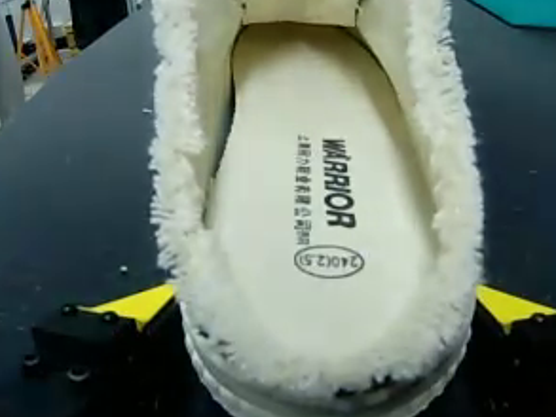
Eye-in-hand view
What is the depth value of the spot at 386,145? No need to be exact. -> Approximately 4 in
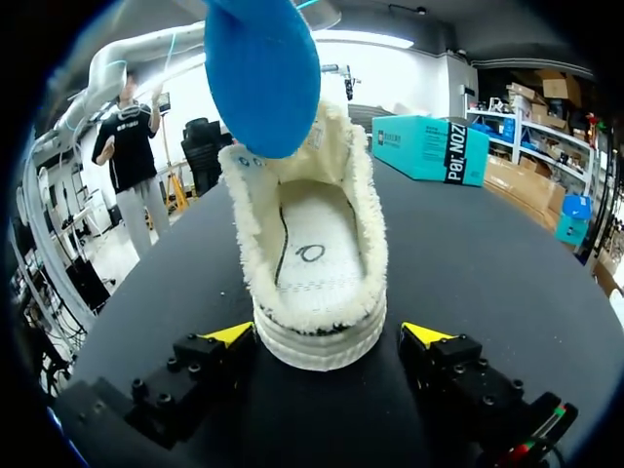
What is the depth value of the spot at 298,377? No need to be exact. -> Approximately 4 in
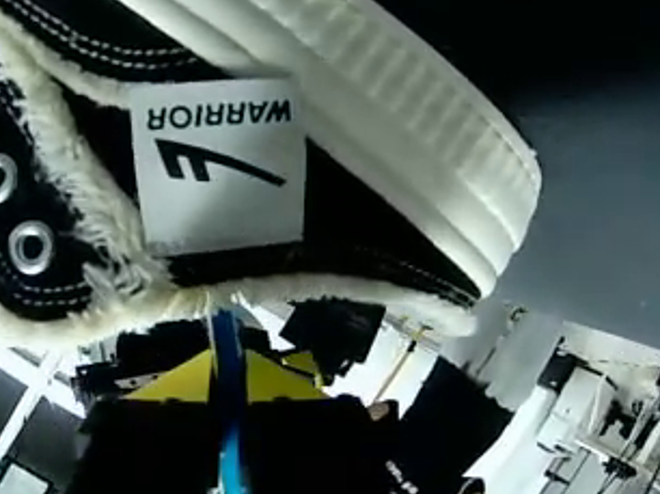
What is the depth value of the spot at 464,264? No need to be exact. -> Approximately 5 in
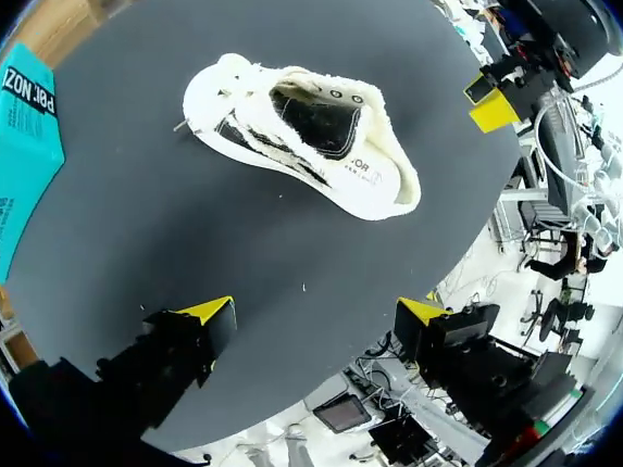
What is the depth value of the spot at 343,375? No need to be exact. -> Approximately 36 in
